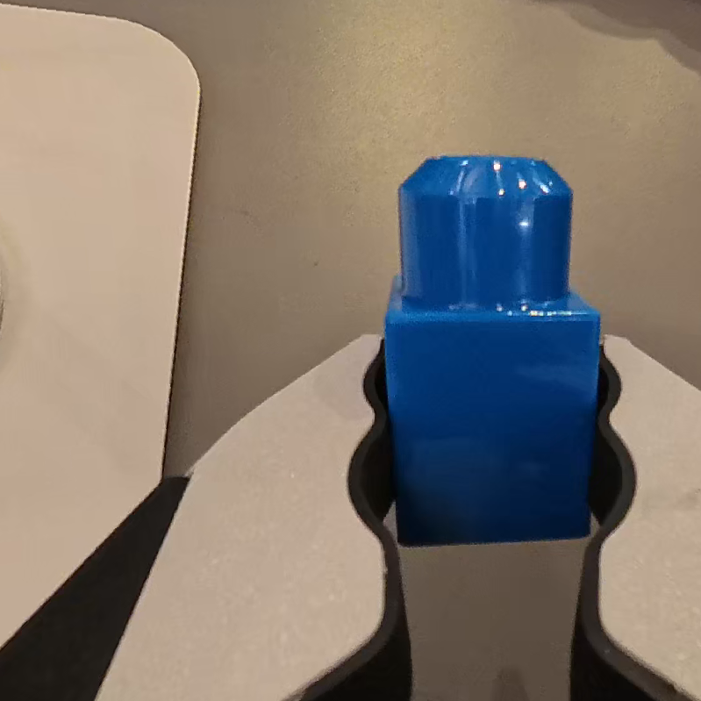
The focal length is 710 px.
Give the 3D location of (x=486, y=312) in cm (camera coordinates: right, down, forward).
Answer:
(2.0, -0.5, 9.8)

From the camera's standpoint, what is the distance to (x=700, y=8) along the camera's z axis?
0.296 m

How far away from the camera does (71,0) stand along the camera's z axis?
270mm

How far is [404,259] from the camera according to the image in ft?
0.348

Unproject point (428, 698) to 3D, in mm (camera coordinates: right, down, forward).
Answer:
(21, 87, 168)

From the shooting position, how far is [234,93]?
0.841 ft

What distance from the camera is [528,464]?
0.104 meters

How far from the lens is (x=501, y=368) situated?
100 millimetres

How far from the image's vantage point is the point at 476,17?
28.2 cm

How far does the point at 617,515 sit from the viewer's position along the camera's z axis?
0.083 m

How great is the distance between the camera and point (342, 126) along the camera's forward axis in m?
0.252
